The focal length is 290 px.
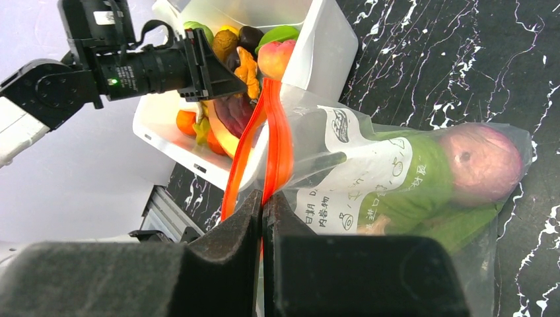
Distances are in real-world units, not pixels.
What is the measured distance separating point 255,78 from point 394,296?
0.501 meters

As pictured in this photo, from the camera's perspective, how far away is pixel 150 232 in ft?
1.666

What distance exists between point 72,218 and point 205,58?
548mm

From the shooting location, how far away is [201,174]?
1.312 feet

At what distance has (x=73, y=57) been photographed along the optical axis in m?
0.330

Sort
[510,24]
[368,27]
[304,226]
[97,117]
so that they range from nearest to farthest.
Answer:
[304,226] → [510,24] → [368,27] → [97,117]

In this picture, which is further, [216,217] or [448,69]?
[216,217]

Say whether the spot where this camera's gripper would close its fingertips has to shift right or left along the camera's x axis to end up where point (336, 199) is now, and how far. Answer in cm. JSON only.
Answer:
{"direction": "right", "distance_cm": 4.2}

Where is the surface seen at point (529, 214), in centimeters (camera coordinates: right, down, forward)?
(24.6, 5.3, 27.9)

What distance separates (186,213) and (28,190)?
1.068 ft

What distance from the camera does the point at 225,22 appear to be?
609 mm

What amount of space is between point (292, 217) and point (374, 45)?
0.418 meters

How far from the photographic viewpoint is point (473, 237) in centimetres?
29.8

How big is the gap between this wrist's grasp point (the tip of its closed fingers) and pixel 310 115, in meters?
0.056

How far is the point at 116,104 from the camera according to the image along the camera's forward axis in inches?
25.66

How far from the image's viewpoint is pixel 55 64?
304 millimetres

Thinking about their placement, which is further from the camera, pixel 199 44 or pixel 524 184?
pixel 199 44

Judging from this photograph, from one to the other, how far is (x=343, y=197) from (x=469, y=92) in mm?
270

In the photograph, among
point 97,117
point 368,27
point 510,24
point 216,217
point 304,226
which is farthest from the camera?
point 97,117

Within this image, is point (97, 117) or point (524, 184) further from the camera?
point (97, 117)

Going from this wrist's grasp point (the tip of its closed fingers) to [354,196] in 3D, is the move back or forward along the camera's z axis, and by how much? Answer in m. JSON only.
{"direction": "forward", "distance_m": 0.032}

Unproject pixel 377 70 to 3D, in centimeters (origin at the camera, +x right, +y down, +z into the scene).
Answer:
(14.5, -13.6, 42.7)

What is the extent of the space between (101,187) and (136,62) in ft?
1.519

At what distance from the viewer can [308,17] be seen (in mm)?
337

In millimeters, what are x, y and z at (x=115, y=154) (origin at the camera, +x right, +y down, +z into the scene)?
(-398, -16, 687)

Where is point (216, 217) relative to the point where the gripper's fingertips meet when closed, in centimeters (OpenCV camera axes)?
(-12.3, 9.8, 44.0)

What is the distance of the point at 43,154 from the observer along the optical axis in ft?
1.947
